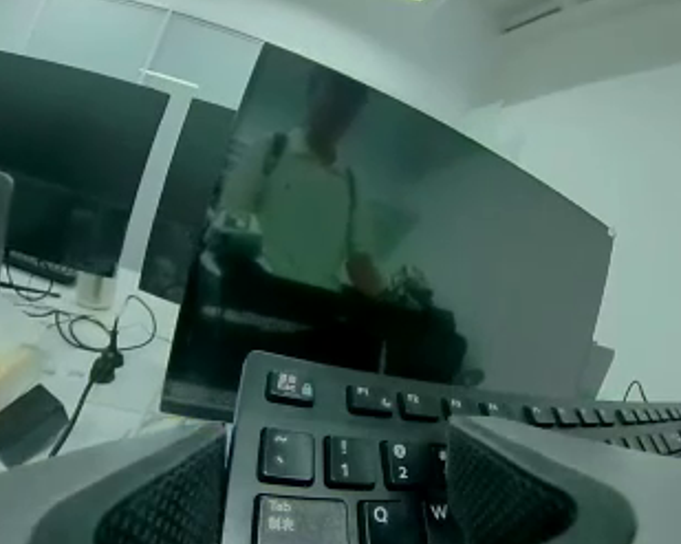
### Which is nearer to us in this shot, pixel (490, 40) or pixel (611, 104)?
pixel (611, 104)

### Need the closer of pixel (91, 300) and pixel (552, 40) to the camera.
pixel (91, 300)

### Quick check: how far is pixel (336, 9) from pixel (91, 300), in m? Number only.
3.01

